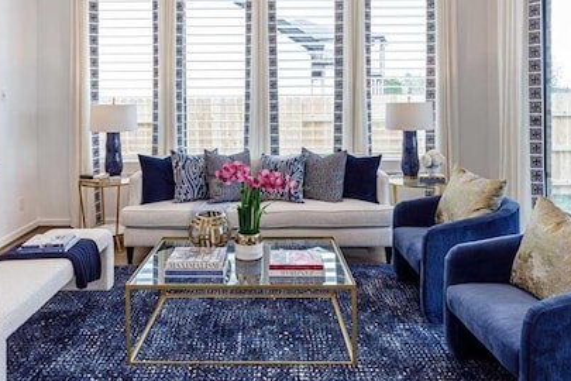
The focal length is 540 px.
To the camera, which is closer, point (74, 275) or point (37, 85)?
point (74, 275)

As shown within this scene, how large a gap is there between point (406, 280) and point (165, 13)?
3.59 metres

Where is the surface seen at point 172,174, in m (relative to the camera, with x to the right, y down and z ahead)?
(-1.04, -0.15, 4.96)

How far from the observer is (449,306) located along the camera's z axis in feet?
9.32

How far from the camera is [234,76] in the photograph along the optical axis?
5.69 metres

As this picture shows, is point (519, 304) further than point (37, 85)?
No

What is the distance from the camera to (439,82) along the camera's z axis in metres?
5.70

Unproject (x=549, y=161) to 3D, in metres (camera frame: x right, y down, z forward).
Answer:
(2.32, -0.26, 4.90)

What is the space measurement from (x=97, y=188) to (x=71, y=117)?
2.87 ft

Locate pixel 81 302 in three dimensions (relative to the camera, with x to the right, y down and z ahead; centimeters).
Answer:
(-139, 76, 366)

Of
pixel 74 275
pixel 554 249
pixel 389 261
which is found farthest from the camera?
pixel 389 261

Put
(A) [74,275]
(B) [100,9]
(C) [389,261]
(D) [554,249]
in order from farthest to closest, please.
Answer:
(B) [100,9] > (C) [389,261] > (A) [74,275] > (D) [554,249]

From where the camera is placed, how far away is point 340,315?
3.24 m

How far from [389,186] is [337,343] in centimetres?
222

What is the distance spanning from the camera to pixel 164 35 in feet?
18.2

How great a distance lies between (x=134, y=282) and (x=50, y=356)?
63 cm

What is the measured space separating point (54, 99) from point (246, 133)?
6.95ft

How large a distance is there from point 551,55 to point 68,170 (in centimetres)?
489

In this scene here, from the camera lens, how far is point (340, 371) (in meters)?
2.73

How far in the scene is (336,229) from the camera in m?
4.61

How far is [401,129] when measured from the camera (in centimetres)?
500

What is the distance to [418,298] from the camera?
376cm
